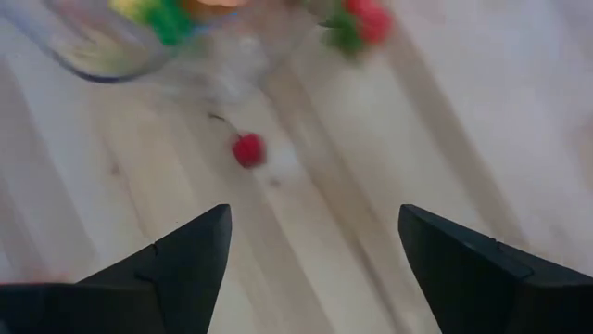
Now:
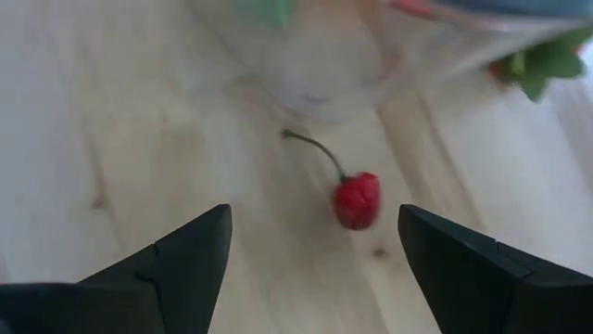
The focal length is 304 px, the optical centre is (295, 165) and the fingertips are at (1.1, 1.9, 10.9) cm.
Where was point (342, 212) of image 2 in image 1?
[240, 159]
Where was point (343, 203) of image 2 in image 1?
[239, 153]
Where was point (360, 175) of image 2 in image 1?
[248, 136]
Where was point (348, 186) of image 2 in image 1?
[242, 142]
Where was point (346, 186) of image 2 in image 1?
[241, 142]
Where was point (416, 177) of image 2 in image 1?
[296, 133]
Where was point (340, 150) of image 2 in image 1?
[243, 121]
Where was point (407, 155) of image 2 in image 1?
[289, 119]
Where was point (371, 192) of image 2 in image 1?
[256, 145]
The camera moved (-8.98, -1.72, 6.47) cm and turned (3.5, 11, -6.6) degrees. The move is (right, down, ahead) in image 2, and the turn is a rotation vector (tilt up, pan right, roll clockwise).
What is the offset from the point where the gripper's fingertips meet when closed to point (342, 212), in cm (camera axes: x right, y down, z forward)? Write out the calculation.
Same point in image 1: (240, 159)
Lens distortion: small
Without the rotation = (240, 159) rotated by (-3.5, -11, 6.6) degrees = (177, 168)
Disparity in x = 177 - 342 = -165 px
Pixels from centre = 177 - 295 = -118 px
Depth = (focal length * move right - pixels from centre * move ahead) / disparity = (304 * (-8.98) - (-118) * 6.47) / (-165) = (-2729.92 - (-763.46)) / (-165) = -1966.46 / (-165) = 11.9 cm
Right of the camera = (x - centre x) * depth / focal length = (342 - 295) * 11.9 / 304 = 1.8 cm
Down from the camera = (y - centre y) * depth / focal length = (212 - 165) * 11.9 / 304 = 1.8 cm
From the fingertips = (right, down, depth) - fingertips = (1.8, 1.8, 11.9) - (1.1, 1.9, 10.9) = (0.7, -0.1, 1.0) cm
Between the fingers? maybe
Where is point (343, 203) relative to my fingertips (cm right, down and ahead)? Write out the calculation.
Same point in image 1: (239, 153)
Lens distortion: small
Without the rotation = (239, 153) rotated by (-3.5, -11, 6.6) degrees = (177, 161)
Disparity in x = 177 - 343 = -166 px
Pixels from centre = 177 - 295 = -118 px
Depth = (focal length * move right - pixels from centre * move ahead) / disparity = (304 * (-8.98) - (-118) * 6.47) / (-166) = (-2729.92 - (-763.46)) / (-166) = -1966.46 / (-166) = 11.8 cm
Right of the camera = (x - centre x) * depth / focal length = (343 - 295) * 11.8 / 304 = 1.9 cm
Down from the camera = (y - centre y) * depth / focal length = (203 - 165) * 11.8 / 304 = 1.5 cm
From the fingertips = (right, down, depth) - fingertips = (1.9, 1.5, 11.8) - (1.1, 1.9, 10.9) = (0.8, -0.4, 0.9) cm
Between the fingers? maybe
